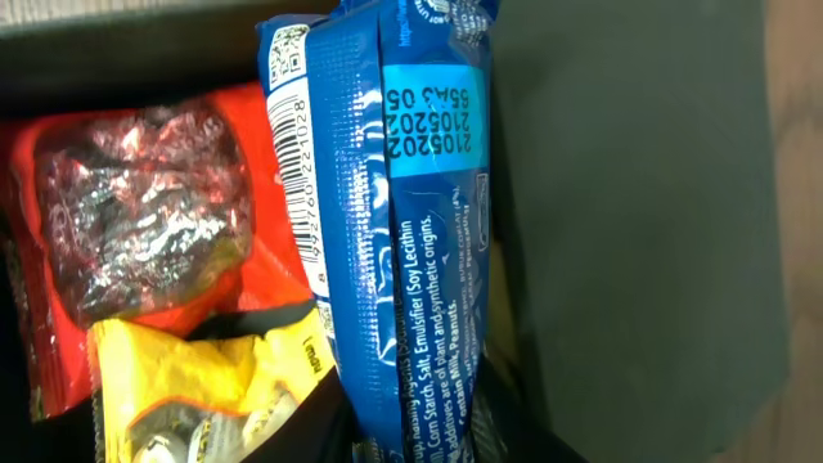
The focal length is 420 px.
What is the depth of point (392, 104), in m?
0.064
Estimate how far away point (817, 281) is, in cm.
23.5
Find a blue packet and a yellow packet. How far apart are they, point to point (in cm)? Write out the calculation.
Blue packet: at (376, 70), depth ≈ 6.1 cm
Yellow packet: at (201, 396), depth ≈ 14.4 cm
Gap in the image plane ≈ 10.6 cm
Depth gap = 14.4 − 6.1 = 8.3 cm
Total distance = √(gap in the image plane² + depth gap²) = √(10.6² + 8.3²) = 13.5 cm
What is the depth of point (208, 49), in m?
0.127
